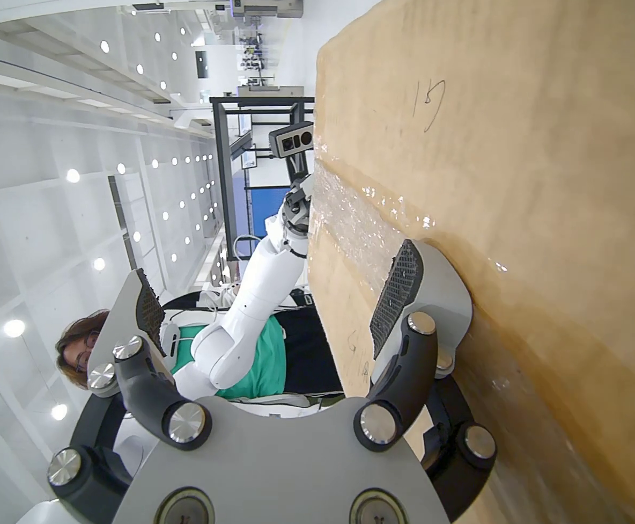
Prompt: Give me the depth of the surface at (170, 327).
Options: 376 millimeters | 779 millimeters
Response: 779 millimeters

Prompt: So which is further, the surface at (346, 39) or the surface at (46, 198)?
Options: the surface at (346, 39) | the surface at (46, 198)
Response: the surface at (46, 198)

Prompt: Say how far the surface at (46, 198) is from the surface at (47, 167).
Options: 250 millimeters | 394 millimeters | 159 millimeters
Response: 394 millimeters

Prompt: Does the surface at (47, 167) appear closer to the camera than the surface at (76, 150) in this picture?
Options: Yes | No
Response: Yes

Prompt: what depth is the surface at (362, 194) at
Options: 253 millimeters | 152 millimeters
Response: 152 millimeters

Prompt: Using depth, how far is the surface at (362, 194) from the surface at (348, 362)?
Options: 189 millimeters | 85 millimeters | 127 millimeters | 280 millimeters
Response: 127 millimeters

